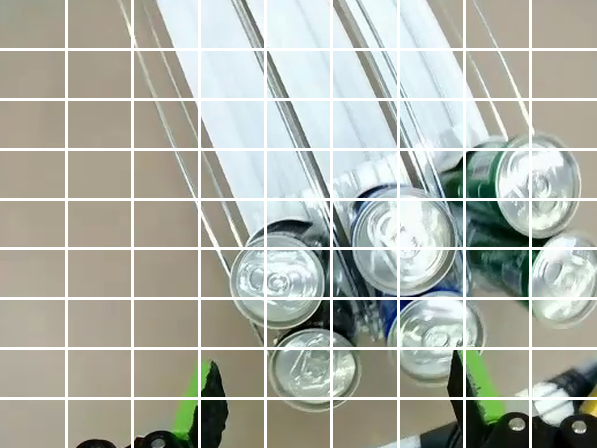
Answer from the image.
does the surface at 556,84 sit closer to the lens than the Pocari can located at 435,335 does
No

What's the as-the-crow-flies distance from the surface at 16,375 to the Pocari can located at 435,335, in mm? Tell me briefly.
About 475 millimeters.

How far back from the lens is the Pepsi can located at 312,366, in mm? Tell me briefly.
I'd say 226 millimeters.

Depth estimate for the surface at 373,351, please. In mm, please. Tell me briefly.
Its depth is about 351 millimeters.

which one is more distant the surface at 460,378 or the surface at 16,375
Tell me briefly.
The surface at 16,375 is further away.

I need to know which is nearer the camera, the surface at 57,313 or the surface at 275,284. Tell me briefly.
I'd say the surface at 275,284.

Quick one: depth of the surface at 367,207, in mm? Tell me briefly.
About 202 millimeters.

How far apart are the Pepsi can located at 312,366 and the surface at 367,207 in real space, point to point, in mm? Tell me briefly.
Around 95 millimeters.

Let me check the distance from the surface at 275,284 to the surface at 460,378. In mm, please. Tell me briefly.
118 millimeters or so.

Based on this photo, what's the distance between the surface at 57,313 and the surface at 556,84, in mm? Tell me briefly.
Close to 534 millimeters.

